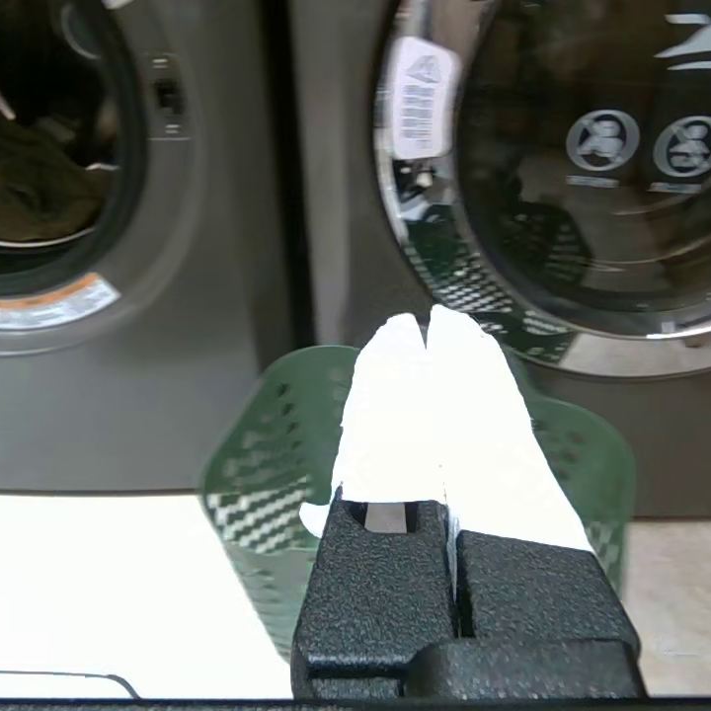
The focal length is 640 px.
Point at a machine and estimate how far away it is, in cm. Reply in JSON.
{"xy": [670, 181], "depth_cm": 56.8}
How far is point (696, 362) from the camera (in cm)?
68.7
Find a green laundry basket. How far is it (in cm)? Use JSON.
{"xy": [266, 475], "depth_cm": 73.6}
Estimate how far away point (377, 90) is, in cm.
53.2
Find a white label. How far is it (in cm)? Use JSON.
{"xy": [424, 62], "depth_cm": 51.1}
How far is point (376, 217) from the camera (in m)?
0.618
